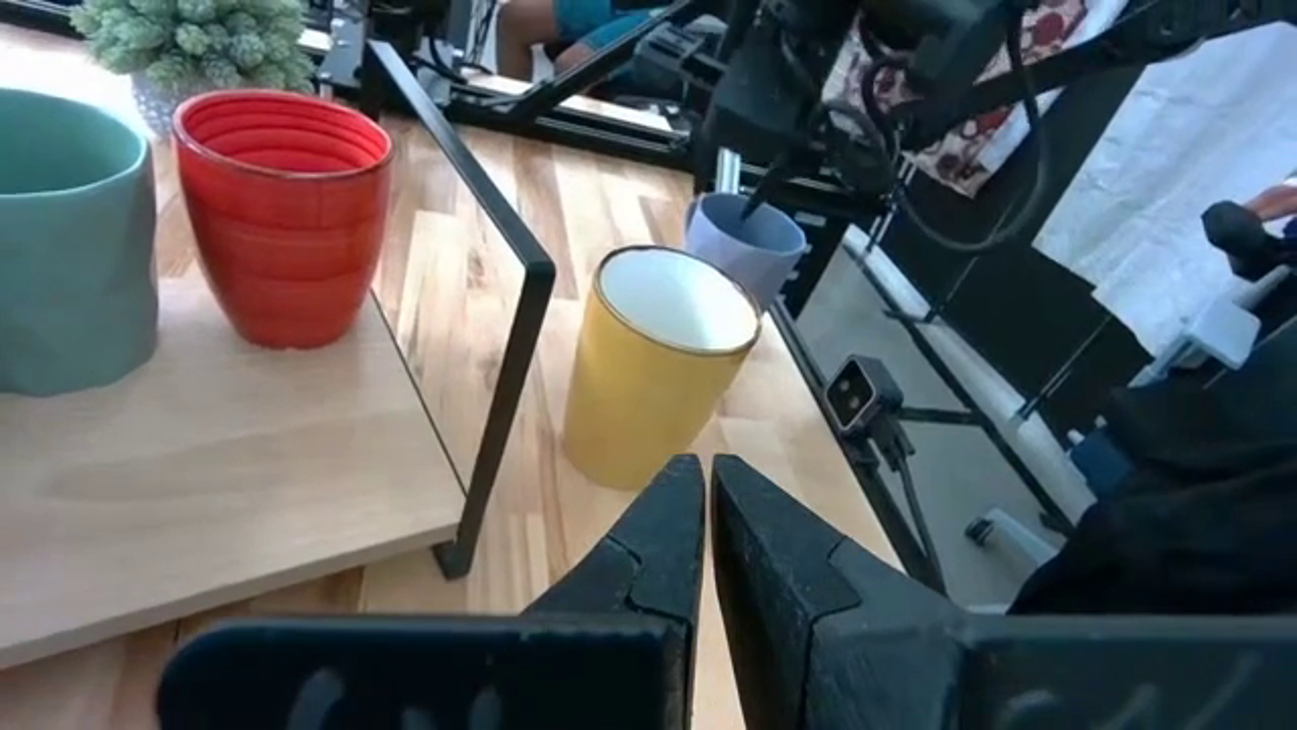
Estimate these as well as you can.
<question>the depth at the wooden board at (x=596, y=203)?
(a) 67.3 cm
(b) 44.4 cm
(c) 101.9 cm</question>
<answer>(a)</answer>
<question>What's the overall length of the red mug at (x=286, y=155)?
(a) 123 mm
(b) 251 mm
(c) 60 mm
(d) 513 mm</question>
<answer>(a)</answer>
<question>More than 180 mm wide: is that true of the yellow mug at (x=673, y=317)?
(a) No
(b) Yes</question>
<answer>(a)</answer>
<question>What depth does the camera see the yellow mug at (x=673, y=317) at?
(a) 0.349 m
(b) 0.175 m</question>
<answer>(a)</answer>
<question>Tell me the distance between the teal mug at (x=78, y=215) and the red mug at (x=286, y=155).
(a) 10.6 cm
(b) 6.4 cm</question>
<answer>(a)</answer>
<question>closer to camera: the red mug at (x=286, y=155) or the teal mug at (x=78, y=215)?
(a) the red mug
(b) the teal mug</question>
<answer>(b)</answer>
